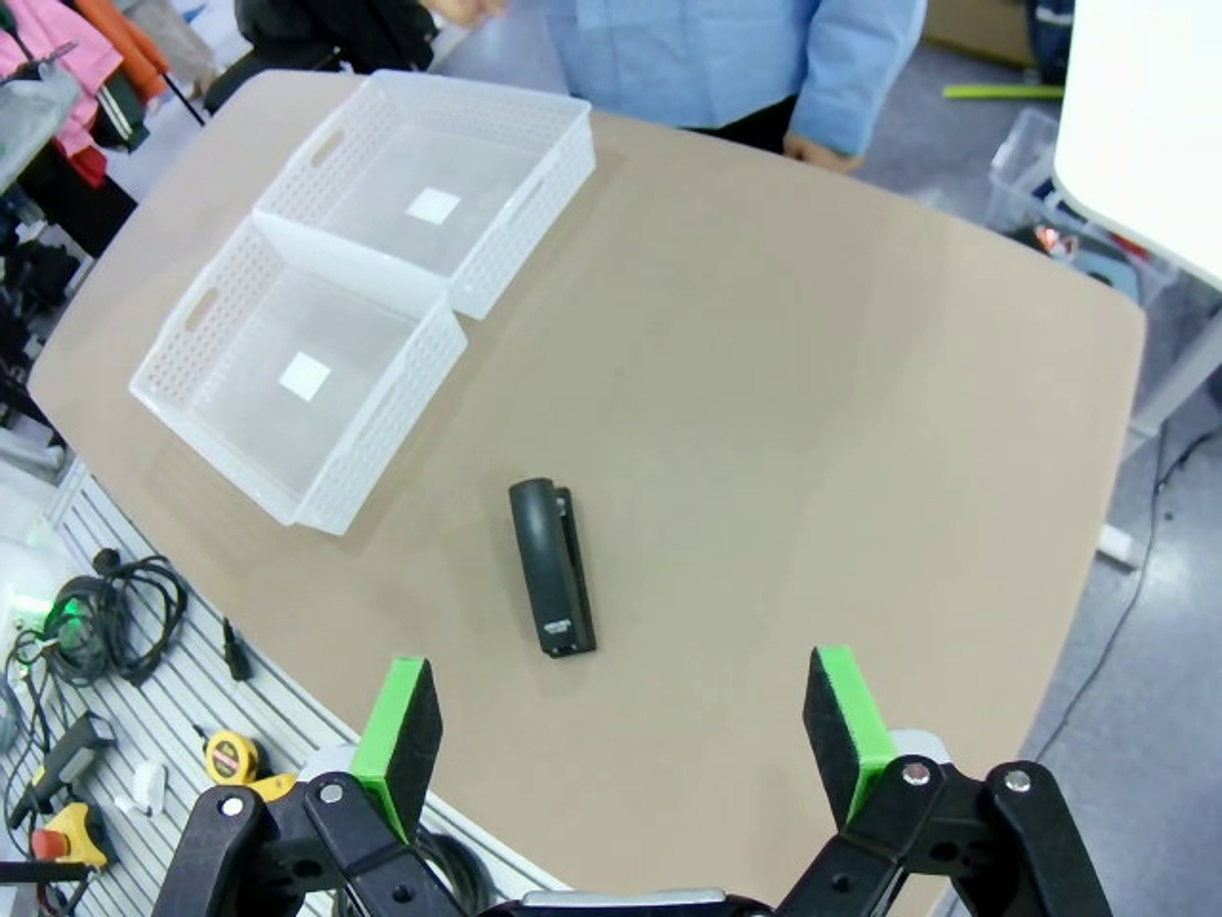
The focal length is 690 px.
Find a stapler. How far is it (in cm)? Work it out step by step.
Location: (550, 566)
Edge pixels: (537, 477), (567, 656)
Apparent size = √((567 − 537)² + (656 − 477)²) = 181 px
Actual size ≈ 11.8 cm
Distance = focal length × actual size ÷ apparent size = 690 × 11.8 ÷ 181 = 45.0 cm
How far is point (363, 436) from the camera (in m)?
0.493
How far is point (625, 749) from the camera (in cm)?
43.0
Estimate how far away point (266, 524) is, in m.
0.552
